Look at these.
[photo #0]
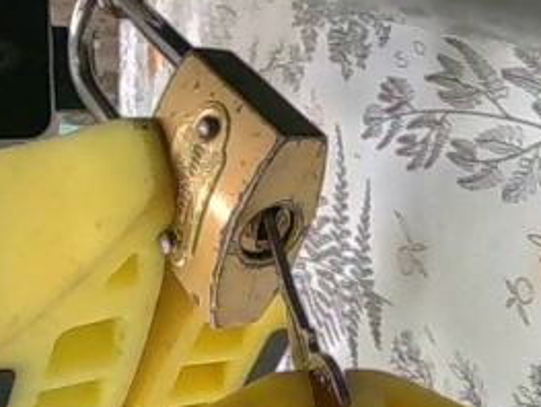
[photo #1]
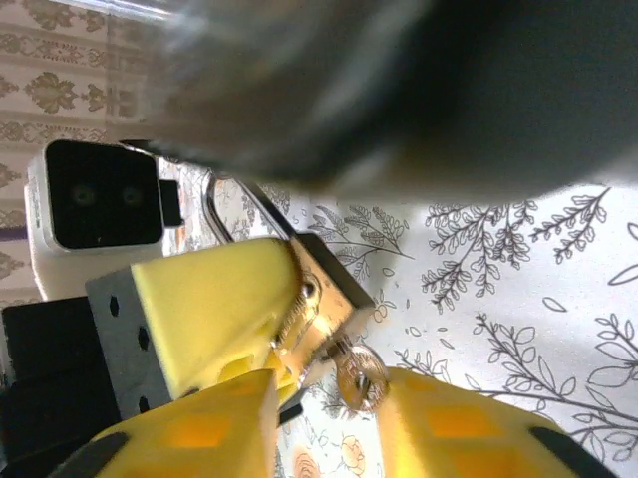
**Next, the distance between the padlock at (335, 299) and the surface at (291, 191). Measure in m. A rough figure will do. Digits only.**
0.13

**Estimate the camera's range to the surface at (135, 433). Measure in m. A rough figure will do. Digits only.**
0.07

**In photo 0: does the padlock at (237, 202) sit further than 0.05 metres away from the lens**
yes

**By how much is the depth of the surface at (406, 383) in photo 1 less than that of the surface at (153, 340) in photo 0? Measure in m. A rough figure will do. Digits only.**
0.05

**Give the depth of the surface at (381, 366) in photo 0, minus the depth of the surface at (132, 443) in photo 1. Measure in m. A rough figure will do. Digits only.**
0.18

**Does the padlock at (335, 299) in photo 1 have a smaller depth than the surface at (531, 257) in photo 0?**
yes

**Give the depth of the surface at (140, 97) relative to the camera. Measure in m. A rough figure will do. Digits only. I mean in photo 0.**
0.60

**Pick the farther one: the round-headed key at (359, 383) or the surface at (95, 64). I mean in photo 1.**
surface at (95, 64)

